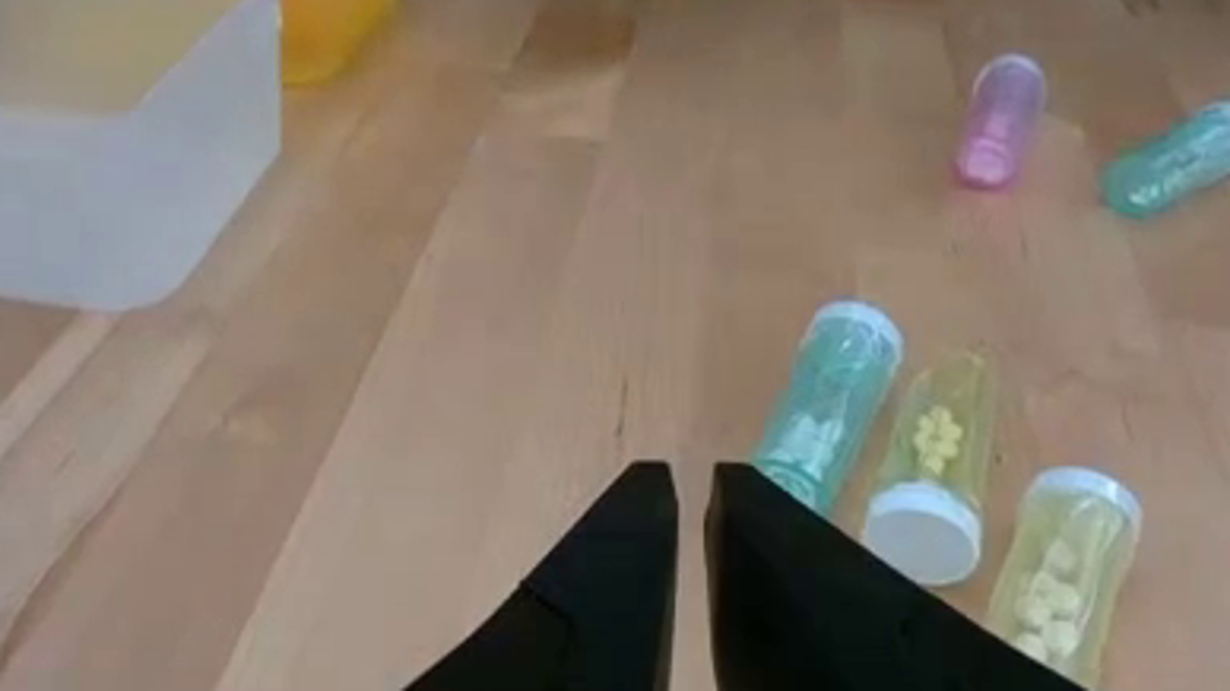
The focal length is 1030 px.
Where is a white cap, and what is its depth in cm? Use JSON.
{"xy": [920, 530], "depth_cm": 24.1}
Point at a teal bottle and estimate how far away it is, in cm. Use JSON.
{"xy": [1215, 141], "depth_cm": 37.4}
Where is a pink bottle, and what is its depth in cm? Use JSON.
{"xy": [1006, 109], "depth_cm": 39.1}
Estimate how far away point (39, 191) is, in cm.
29.0
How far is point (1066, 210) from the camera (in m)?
0.383
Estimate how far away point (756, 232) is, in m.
0.364
